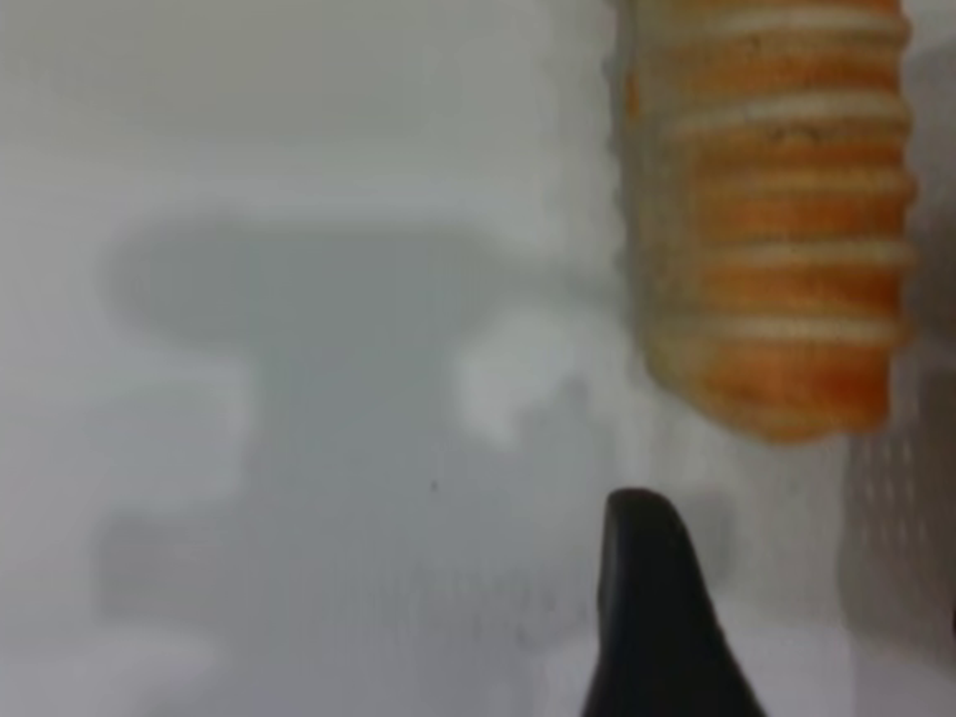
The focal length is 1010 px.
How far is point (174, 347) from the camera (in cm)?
24.1
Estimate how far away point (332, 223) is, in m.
0.247
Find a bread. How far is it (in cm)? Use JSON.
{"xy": [766, 205], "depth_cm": 22.2}
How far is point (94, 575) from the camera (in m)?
0.236
